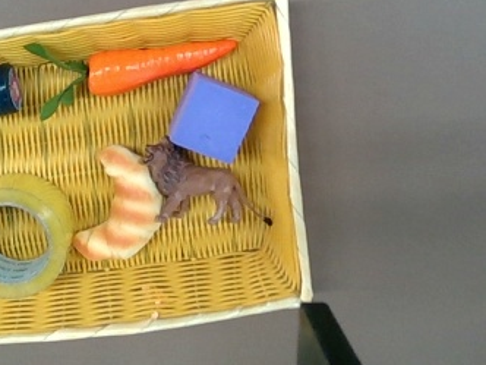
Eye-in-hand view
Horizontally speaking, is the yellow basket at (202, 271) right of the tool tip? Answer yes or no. yes
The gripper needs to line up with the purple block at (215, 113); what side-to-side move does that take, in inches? 2.0 inches right
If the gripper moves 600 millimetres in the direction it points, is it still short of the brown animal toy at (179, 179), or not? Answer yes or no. no
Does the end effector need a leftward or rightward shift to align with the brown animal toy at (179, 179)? right
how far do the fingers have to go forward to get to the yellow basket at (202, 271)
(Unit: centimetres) approximately 38.4 centimetres
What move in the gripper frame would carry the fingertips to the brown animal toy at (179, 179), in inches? 0.7 inches right, then 1.9 inches down, then 14.4 inches forward
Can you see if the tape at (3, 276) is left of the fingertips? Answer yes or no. yes
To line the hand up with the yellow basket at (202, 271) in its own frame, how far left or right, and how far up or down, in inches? 1.7 inches right, then 5.8 inches down
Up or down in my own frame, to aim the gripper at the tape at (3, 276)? down
